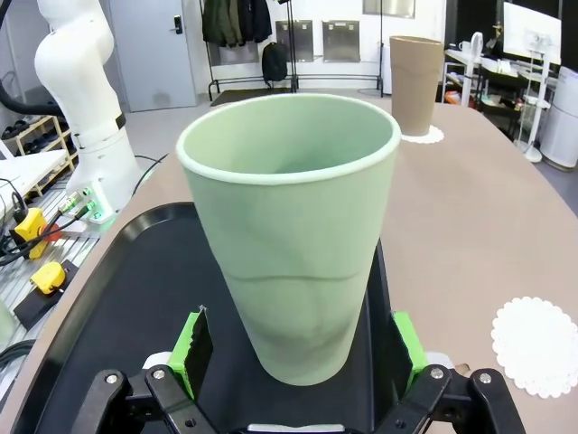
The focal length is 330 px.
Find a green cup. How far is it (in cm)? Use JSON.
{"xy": [305, 160], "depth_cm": 17.1}
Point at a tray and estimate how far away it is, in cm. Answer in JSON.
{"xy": [131, 309], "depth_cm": 25.1}
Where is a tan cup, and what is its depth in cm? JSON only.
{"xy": [416, 56], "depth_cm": 40.1}
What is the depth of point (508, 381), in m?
0.178
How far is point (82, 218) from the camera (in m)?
0.571
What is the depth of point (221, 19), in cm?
300.6
